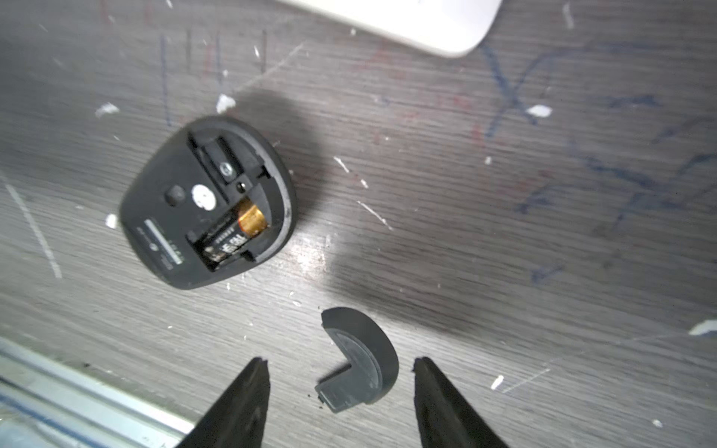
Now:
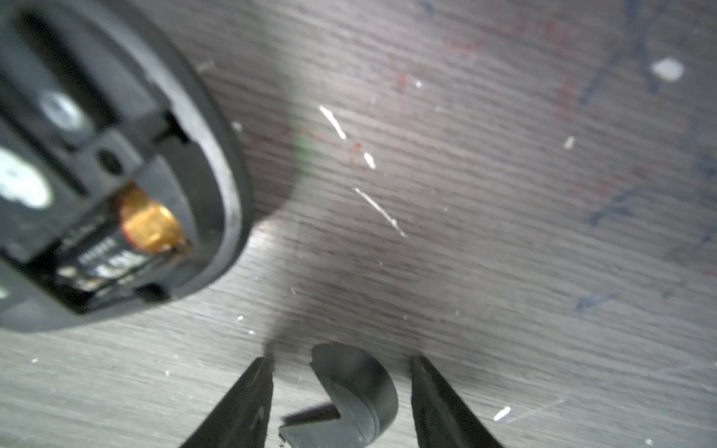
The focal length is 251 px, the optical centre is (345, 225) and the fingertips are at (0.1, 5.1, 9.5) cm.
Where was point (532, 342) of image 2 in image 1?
[504, 311]
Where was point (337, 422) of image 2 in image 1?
[350, 371]
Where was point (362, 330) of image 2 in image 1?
[372, 301]
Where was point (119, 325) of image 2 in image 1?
[220, 300]
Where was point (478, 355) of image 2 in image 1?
[462, 323]
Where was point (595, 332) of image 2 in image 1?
[557, 301]
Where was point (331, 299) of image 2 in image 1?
[348, 277]
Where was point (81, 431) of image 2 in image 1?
[187, 386]
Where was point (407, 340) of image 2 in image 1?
[405, 309]
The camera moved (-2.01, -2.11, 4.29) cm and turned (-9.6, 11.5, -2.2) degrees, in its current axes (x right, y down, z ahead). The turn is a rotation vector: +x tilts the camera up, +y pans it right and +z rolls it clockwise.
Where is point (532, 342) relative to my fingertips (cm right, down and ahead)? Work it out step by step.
Same point in image 1: (504, 311)
Lens distortion: small
Without the rotation = (504, 311) rotated by (9.6, -11.5, 2.2) degrees = (434, 265)
Disparity in x = 434 - 532 = -98 px
Pixels from centre = 434 - 345 = 89 px
Depth = (focal length * move right - pixels from centre * move ahead) / disparity = (251 * (-2.01) - 89 * 4.29) / (-98) = (-504.51 - 381.81) / (-98) = -886.32 / (-98) = 9.0 cm
Right of the camera: about 6.8 cm
Down from the camera: about 3.9 cm
From the fingertips = (right, down, depth) - fingertips = (6.8, 3.9, 9.0) - (0.1, 5.1, 9.5) = (6.7, -1.2, -0.5) cm
Would the fingertips close on that exact spot? no
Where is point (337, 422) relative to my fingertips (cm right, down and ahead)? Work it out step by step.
Same point in image 1: (350, 371)
Lens distortion: small
Without the rotation = (350, 371) rotated by (9.6, -11.5, 2.2) degrees = (296, 320)
Disparity in y = 320 - 422 = -102 px
Pixels from centre = 320 - 225 = 95 px
Depth = (focal length * move down - pixels from centre * move ahead) / disparity = (251 * (-2.11) - 95 * 4.29) / (-102) = (-529.61 - 407.55) / (-102) = -937.16 / (-102) = 9.2 cm
Right of the camera: about -0.3 cm
Down from the camera: about 6.7 cm
From the fingertips = (right, down, depth) - fingertips = (-0.3, 6.7, 9.2) - (0.1, 5.1, 9.5) = (-0.4, 1.6, -0.3) cm
Would the fingertips close on that exact spot? maybe
